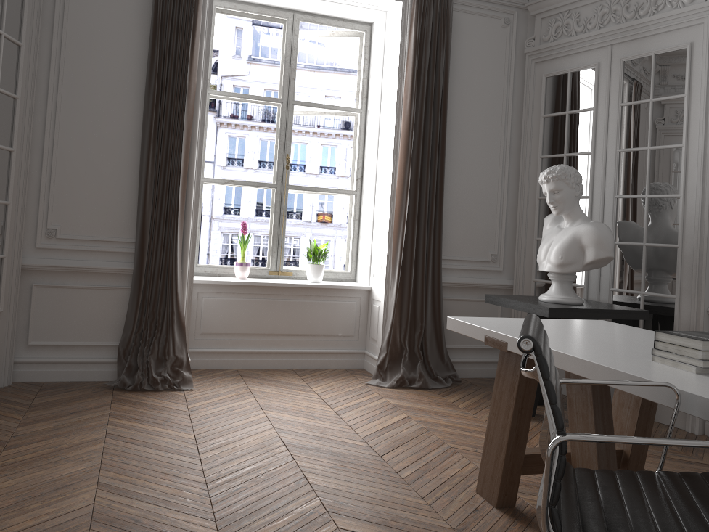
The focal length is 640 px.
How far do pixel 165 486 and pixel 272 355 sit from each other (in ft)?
7.97

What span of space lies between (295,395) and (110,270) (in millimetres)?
1531

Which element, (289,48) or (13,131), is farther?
(289,48)

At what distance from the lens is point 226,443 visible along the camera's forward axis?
11.1ft

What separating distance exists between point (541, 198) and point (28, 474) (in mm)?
3987

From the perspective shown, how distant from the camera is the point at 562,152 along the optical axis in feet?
16.4

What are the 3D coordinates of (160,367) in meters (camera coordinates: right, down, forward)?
(-1.32, 0.68, 4.41)

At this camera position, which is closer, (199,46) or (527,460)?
(527,460)

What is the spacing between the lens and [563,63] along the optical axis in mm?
4991

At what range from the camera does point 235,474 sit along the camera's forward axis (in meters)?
2.97

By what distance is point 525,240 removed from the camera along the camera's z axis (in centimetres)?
528

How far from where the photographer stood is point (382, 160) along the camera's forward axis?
5.26m

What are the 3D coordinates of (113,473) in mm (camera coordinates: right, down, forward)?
(-1056, 905, 2888)

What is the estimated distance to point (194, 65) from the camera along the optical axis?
4.42 m

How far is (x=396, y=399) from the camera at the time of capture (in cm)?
450

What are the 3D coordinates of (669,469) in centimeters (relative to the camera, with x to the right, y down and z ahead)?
(163, 105, 343)

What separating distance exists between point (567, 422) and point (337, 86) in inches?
222

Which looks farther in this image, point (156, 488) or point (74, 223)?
point (74, 223)

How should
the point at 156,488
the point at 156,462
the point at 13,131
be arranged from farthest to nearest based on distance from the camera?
the point at 13,131
the point at 156,462
the point at 156,488

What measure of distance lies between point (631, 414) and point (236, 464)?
1.82m

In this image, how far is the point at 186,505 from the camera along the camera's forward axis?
2.62 meters

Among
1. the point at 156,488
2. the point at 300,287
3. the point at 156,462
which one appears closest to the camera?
the point at 156,488

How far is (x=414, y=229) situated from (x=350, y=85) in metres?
4.10
